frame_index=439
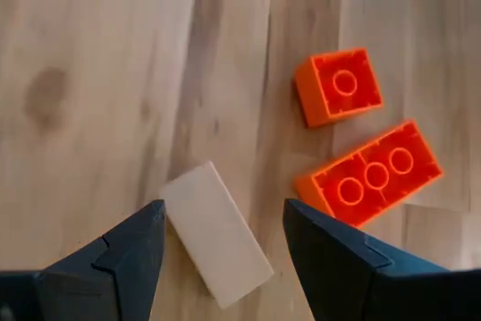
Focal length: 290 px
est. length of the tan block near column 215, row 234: 6.2 centimetres
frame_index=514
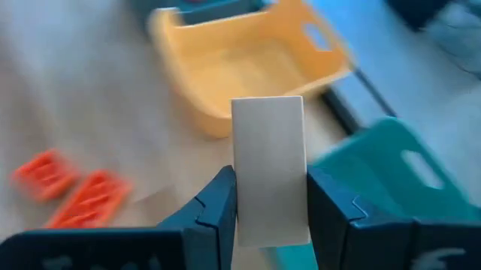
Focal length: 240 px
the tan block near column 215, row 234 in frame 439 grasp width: 3.1 centimetres
